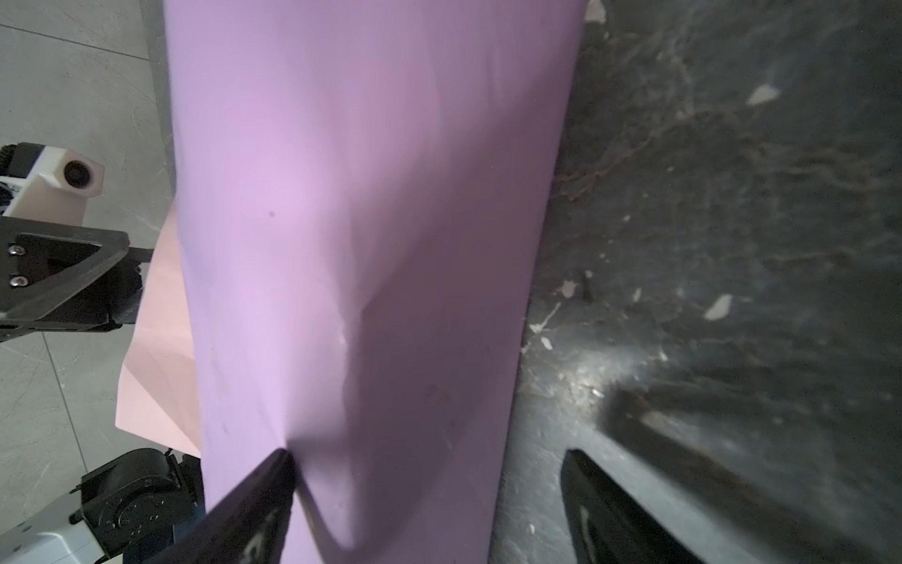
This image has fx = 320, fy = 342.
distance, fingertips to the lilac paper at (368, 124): 3.4 inches
